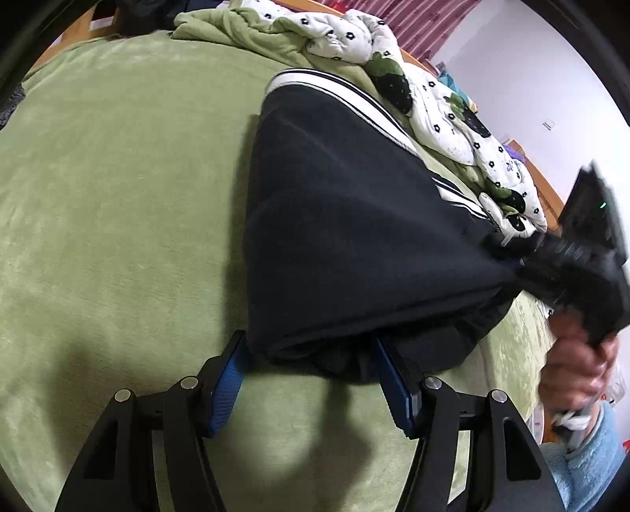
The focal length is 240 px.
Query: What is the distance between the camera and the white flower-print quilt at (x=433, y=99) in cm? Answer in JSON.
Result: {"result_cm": 57.3}
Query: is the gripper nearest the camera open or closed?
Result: It's open, with its two jaws apart.
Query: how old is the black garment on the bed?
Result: can't tell from a photo
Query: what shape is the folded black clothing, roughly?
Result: roughly rectangular, rounded corners
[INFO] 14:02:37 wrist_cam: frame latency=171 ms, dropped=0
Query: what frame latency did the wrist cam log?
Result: 171 ms
